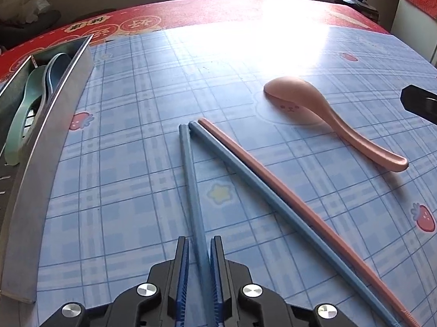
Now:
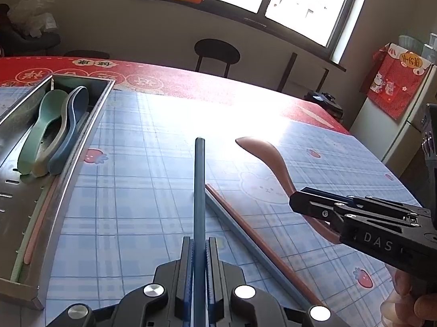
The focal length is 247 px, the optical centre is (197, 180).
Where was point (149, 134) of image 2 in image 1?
[142, 76]
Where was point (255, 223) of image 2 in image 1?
[274, 156]
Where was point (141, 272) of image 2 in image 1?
[125, 247]
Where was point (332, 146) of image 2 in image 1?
[370, 48]
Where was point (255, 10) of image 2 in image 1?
out of view
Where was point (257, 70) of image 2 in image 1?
out of view
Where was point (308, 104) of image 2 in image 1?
[338, 7]
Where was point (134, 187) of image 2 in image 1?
[121, 143]
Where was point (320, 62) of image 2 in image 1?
out of view
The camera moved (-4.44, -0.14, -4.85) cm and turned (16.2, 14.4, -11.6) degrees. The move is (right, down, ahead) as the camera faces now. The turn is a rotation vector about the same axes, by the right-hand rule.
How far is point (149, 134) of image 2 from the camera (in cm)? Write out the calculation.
Same point in image 1: (142, 76)
Lens distortion: too large to triangulate
Estimated depth ≈ 28.9 cm
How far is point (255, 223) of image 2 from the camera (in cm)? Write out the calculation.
Same point in image 1: (274, 156)
Lens distortion: small
Corrected for the turn = (274, 156) rotated by (-16.2, -14.4, 11.6) degrees = (207, 235)
Shift in x = 207 − 255 = -48 px
Pixels from centre = 207 − 197 = 10 px
Depth = (focal length × move right − pixels from centre × move ahead) ÷ shift = (247 × (-4.44) − 10 × (-4.85)) ÷ (-48) = (-1096.68 − (-48.5)) ÷ (-48) = -1048.18 ÷ (-48) = 21.8 cm
